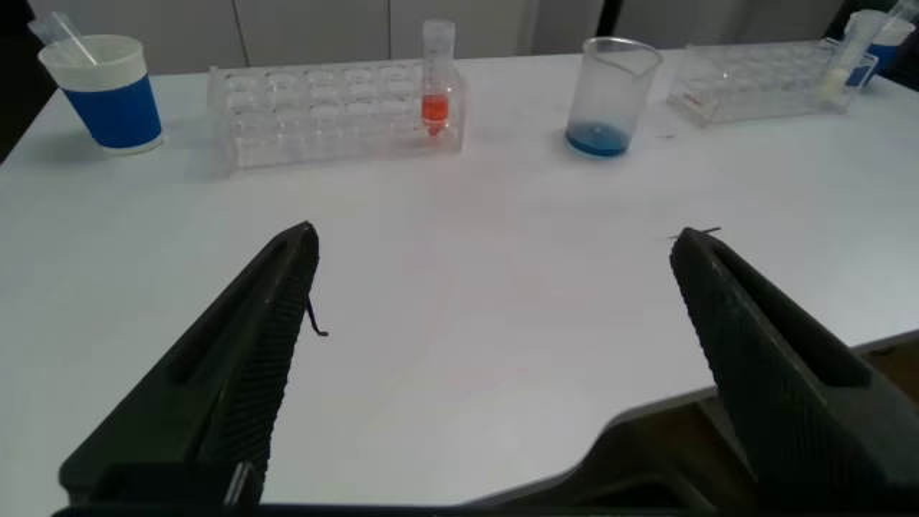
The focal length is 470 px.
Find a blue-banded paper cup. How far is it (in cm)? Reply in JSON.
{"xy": [106, 86], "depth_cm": 40.4}
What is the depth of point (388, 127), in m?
0.466
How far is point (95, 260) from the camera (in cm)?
35.2
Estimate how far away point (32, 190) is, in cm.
40.3
